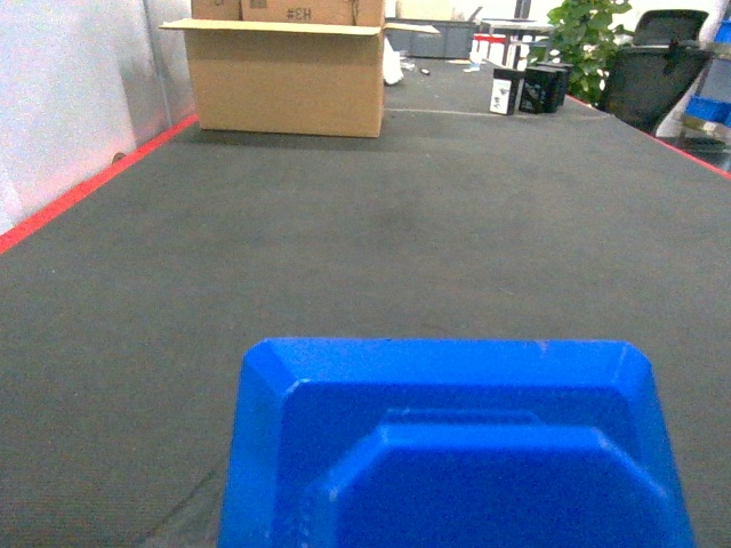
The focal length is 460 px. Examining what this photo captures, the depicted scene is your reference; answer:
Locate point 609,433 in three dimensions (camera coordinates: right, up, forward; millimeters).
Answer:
(38, -24, 75)

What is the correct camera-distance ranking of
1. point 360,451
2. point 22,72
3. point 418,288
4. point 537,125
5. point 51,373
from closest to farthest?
point 360,451
point 51,373
point 418,288
point 22,72
point 537,125

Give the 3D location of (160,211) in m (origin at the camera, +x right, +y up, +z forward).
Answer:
(-0.348, 0.119, 0.740)

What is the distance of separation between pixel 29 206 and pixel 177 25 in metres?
0.49

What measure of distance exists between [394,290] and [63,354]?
0.35 metres

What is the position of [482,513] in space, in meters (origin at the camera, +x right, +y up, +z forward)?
(0.014, -0.031, 0.062)

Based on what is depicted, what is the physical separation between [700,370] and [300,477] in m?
0.52

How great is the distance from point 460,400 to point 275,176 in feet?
2.90

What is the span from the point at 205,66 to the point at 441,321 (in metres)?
0.92

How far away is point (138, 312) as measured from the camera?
20.05 inches

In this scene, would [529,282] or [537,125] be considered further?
[537,125]

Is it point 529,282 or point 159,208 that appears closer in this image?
point 529,282

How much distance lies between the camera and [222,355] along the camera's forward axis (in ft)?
1.49

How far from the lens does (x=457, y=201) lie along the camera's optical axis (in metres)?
0.82

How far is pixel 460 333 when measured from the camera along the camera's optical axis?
0.49m

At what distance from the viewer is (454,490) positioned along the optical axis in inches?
2.41

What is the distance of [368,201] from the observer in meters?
0.81

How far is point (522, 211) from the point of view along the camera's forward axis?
79.5cm

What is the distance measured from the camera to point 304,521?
2.42 inches

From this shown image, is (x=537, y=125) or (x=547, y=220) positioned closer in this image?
(x=547, y=220)

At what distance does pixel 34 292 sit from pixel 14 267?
0.271 ft

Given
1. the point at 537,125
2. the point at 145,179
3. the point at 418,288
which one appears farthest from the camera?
the point at 537,125

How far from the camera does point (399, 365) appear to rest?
0.266 feet
